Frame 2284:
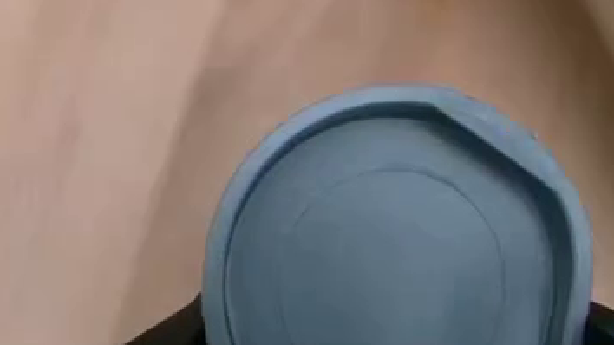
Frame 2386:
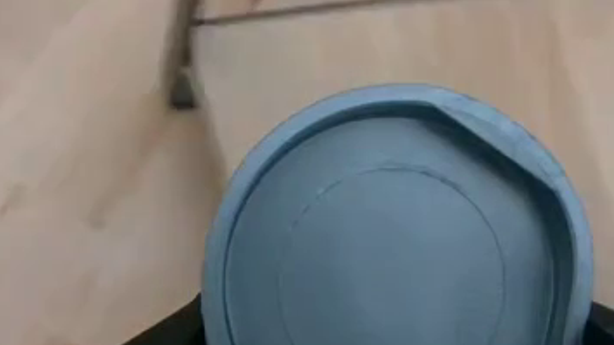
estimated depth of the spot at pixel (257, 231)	0.096 metres
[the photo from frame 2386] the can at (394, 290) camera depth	0.096 metres
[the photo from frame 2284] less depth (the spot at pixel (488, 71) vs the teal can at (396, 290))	The teal can at (396, 290)
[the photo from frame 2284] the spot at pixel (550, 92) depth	0.163 metres
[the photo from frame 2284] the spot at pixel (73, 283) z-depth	0.139 metres
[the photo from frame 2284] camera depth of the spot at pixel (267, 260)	0.093 metres
